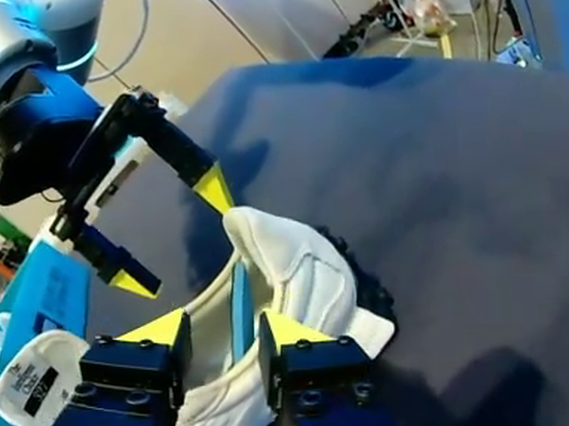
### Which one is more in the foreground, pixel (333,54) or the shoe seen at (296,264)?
the shoe seen at (296,264)

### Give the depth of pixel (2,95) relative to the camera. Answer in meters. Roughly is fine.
0.14 m from the camera.

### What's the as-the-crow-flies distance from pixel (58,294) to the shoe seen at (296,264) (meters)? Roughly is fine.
Straight line: 0.53 m.

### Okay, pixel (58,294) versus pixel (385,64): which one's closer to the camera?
Pixel (385,64) is closest.

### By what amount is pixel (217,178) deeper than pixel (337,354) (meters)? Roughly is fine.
0.12 m behind.

